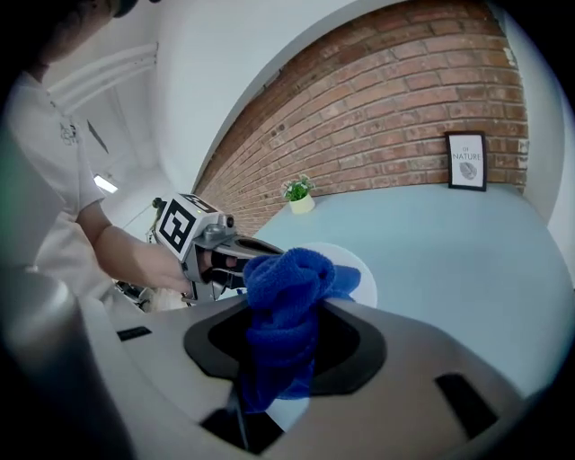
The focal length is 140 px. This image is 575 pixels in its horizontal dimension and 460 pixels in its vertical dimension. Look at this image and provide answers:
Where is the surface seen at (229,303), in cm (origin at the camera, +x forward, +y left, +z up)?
(7.7, 3.7, -4.8)

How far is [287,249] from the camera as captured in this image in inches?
20.58

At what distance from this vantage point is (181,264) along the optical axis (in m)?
0.140

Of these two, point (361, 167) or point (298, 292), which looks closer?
point (298, 292)

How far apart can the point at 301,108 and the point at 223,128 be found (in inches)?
21.65

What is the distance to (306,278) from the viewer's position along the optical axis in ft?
0.262

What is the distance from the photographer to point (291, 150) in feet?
2.268

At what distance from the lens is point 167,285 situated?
0.487 feet

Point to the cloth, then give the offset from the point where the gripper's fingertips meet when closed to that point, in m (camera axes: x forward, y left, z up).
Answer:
[287, 301], offset (-0.027, -0.007, 0.008)

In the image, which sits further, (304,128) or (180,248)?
(304,128)

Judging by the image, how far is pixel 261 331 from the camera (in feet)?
0.236

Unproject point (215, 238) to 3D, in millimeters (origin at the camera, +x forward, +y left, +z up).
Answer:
(160, 92, -12)

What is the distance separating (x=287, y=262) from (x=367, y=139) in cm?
61.4

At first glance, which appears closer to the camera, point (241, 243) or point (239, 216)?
point (241, 243)

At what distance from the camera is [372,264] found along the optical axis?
11.60 inches

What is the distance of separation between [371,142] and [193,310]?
0.670m

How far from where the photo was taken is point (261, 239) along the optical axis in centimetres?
69.5

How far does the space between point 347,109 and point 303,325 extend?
0.665 m
